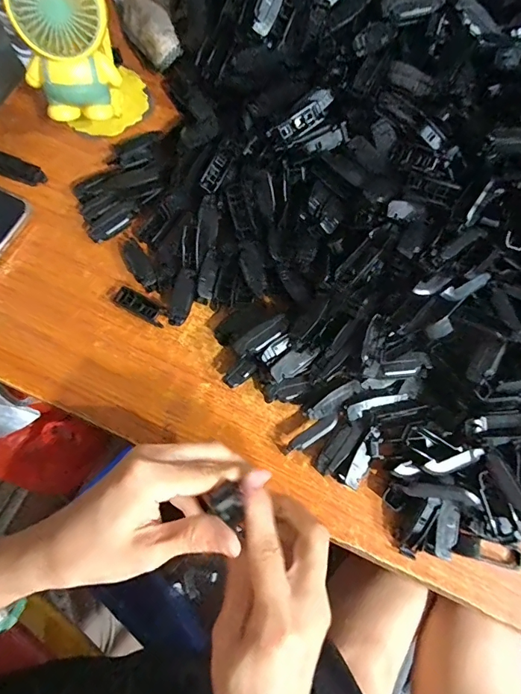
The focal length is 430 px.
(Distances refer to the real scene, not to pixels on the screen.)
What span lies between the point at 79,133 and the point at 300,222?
0.25 meters

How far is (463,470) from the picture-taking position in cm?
30.4

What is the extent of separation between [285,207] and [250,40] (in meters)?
0.15

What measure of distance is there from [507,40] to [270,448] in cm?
36.1

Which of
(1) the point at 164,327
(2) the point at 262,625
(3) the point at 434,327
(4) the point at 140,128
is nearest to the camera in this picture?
(2) the point at 262,625

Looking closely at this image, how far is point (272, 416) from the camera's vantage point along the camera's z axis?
34.5cm

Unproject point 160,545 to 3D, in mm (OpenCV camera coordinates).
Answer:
(-53, 106, 226)

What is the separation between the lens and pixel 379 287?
334 millimetres

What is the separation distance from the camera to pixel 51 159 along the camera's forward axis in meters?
0.41

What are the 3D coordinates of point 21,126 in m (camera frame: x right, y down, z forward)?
(-0.235, -0.216, 0.417)

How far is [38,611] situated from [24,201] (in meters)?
0.51

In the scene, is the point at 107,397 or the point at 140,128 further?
the point at 140,128

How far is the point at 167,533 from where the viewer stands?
0.747 feet

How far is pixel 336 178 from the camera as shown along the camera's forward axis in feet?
1.12

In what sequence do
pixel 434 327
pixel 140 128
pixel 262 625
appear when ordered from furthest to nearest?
1. pixel 140 128
2. pixel 434 327
3. pixel 262 625

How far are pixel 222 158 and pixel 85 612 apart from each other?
861 millimetres

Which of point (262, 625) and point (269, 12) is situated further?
point (269, 12)

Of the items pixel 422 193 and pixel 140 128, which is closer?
pixel 422 193

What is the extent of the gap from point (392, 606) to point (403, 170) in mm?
382

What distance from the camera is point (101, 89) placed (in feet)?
1.14

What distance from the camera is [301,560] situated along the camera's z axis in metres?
0.24

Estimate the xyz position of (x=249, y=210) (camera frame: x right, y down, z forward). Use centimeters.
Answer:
(-0.9, -11.7, 36.5)

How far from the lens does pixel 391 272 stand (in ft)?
1.09
